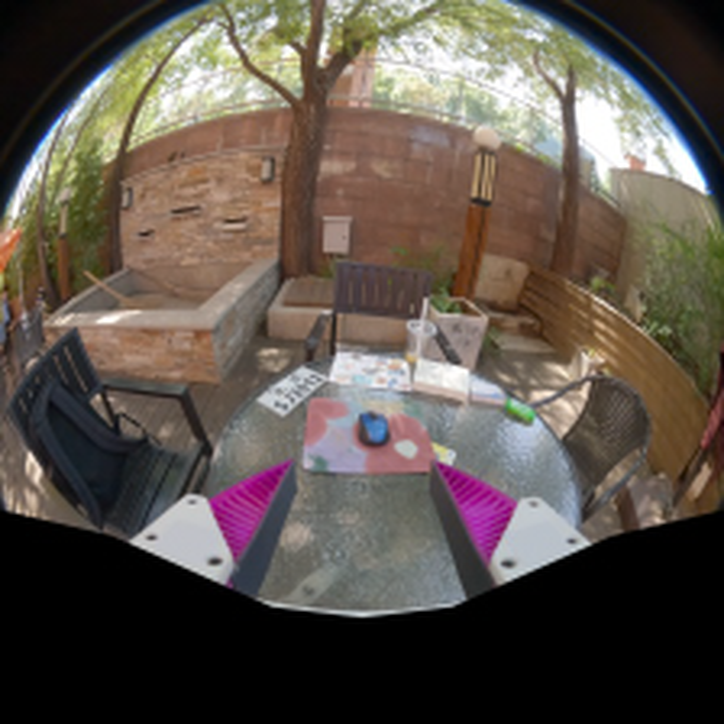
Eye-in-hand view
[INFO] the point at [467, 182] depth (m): 2.9
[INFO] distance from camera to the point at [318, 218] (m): 3.0
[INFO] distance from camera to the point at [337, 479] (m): 0.5
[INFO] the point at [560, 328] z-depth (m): 2.7
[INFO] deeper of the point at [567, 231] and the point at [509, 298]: point at [509, 298]
